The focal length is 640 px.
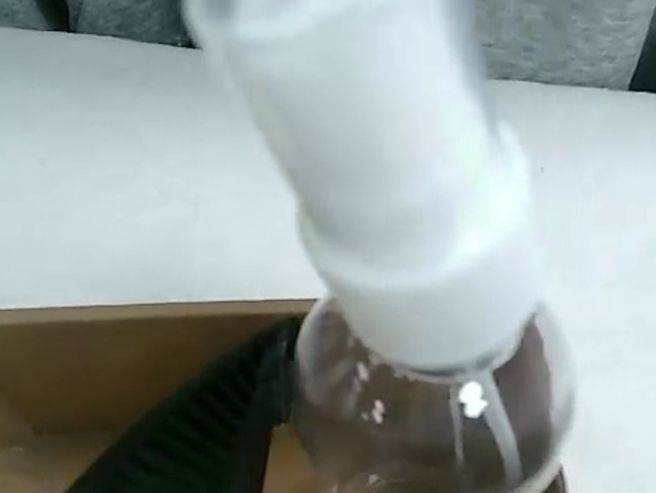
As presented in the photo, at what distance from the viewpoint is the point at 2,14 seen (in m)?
0.362

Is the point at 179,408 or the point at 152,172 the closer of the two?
the point at 179,408

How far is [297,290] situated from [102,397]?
7.4cm

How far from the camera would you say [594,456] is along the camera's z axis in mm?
172

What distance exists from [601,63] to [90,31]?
0.263 m

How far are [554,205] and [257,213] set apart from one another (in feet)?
0.366

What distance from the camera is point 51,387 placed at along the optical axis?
6.11 inches

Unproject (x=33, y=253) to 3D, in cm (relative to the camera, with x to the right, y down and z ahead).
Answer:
(-10.3, 0.3, 23.1)

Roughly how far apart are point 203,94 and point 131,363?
173 mm

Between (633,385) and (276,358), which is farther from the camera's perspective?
(633,385)

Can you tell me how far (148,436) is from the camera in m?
0.097

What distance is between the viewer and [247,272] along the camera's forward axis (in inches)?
8.72

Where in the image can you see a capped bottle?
(432, 405)

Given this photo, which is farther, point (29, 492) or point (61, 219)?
point (61, 219)

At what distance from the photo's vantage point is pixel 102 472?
89mm

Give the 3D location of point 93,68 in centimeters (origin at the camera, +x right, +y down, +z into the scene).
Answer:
(-10.9, -8.3, 30.8)

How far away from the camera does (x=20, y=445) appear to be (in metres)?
0.173

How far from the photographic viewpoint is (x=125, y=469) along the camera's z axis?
0.090 m
